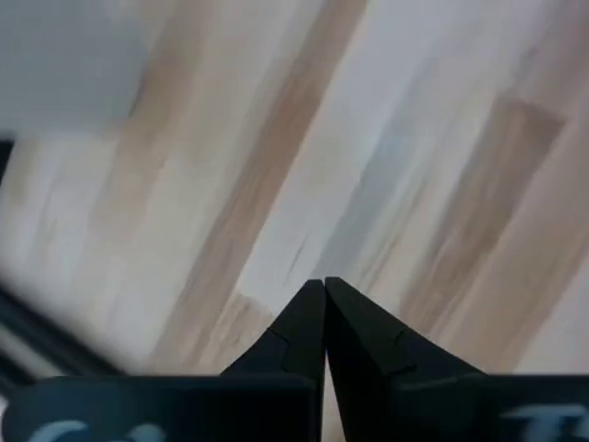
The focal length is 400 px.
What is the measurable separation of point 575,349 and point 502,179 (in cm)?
10.3

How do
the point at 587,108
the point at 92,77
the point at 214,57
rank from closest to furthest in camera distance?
the point at 587,108 < the point at 92,77 < the point at 214,57

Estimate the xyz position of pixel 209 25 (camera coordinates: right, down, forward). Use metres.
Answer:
(-0.058, -0.133, 0.272)

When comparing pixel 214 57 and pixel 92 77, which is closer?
pixel 92 77

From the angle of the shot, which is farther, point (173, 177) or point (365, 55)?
point (173, 177)

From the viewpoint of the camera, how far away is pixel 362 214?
25.3 cm

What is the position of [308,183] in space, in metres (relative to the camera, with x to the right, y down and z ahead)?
(0.009, -0.024, 0.261)

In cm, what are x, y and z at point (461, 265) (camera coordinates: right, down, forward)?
(9.8, 2.6, 23.9)

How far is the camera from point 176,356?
0.295 m

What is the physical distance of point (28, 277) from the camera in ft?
1.078

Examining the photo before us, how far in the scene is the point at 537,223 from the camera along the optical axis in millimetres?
228

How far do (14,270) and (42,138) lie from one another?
115 millimetres

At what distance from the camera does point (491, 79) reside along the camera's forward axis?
0.753 ft

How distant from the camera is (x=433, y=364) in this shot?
2.40 inches

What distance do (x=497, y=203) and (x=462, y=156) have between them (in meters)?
0.033

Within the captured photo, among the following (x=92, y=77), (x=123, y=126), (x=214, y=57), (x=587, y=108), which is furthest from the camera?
(x=123, y=126)

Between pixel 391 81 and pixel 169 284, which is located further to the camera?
pixel 169 284

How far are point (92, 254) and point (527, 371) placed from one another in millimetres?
308

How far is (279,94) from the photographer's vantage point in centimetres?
26.2

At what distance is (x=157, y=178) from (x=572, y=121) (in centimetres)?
26.0

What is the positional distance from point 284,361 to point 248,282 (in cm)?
21.7

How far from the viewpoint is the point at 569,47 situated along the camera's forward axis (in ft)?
0.718

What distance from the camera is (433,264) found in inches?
9.58
